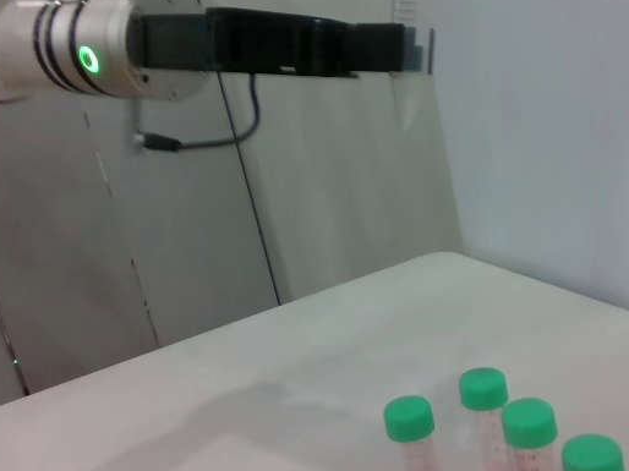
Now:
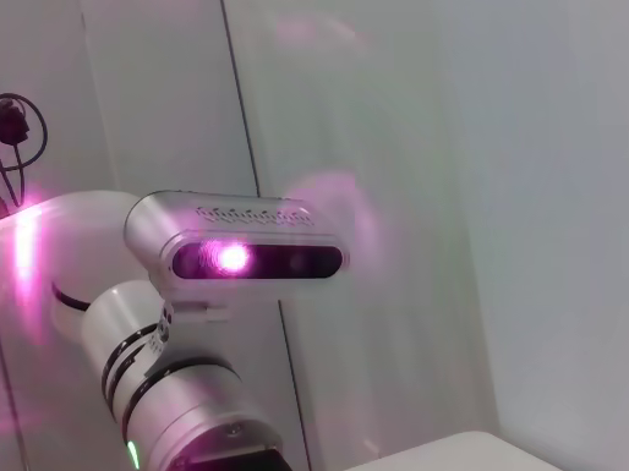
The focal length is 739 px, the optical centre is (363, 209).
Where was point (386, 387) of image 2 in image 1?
[351, 231]
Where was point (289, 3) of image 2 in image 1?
out of view
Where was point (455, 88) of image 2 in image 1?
out of view
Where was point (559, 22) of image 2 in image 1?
out of view
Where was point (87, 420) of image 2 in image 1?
[60, 283]
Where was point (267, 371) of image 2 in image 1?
[235, 229]
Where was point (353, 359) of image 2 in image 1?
[318, 208]
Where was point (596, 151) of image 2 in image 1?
out of view
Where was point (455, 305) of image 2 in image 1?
[416, 143]
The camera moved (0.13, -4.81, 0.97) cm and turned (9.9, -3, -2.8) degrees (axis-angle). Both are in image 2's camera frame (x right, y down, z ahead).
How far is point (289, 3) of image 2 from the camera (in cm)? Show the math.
Match in image 1: out of view, so can't triangulate
Depth by eye ≈ 162.8 cm
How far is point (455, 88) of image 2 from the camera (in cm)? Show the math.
Match in image 1: out of view, so can't triangulate
Depth by eye ≈ 86.1 cm
